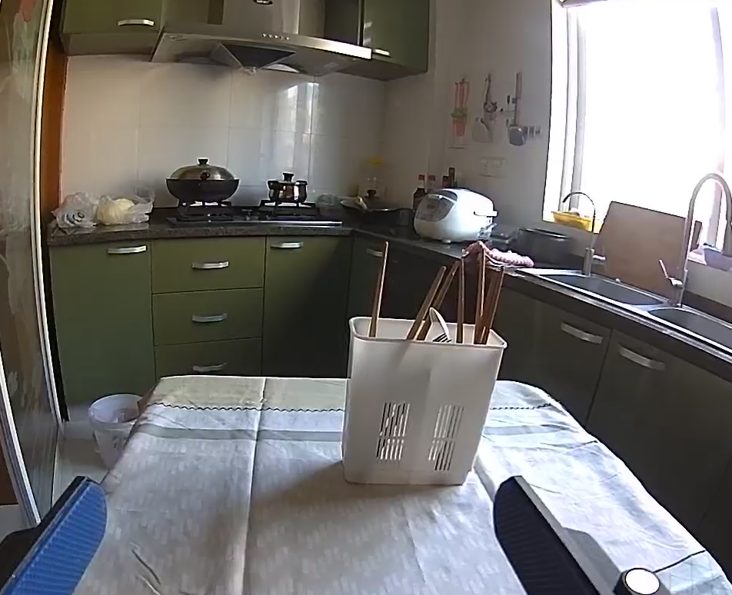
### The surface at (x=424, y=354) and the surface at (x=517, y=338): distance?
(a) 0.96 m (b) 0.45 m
a

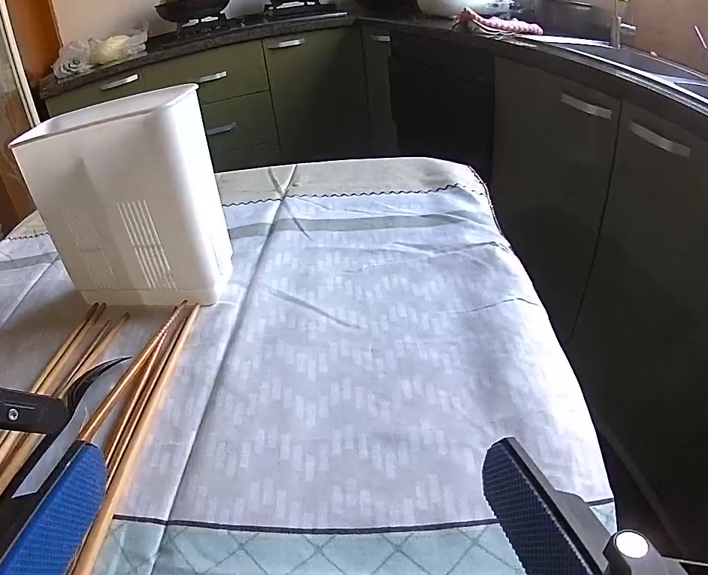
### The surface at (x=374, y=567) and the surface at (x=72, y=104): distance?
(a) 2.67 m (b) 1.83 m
b

